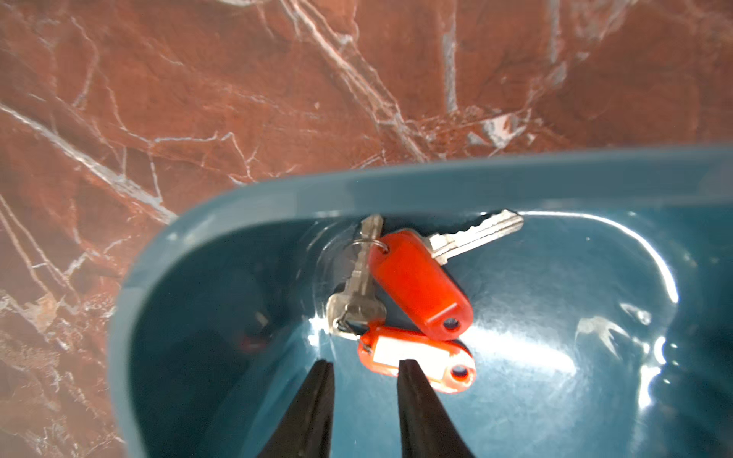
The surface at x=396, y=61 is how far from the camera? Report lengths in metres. 0.088 m or so.
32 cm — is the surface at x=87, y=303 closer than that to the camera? yes
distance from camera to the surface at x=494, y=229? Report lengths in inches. The camera is 3.5 in from the surface at x=494, y=229.
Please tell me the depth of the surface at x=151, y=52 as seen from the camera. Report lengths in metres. It's about 0.105 m away.
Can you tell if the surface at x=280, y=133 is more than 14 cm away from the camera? no
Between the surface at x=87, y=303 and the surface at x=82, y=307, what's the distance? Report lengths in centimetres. approx 0.5 cm
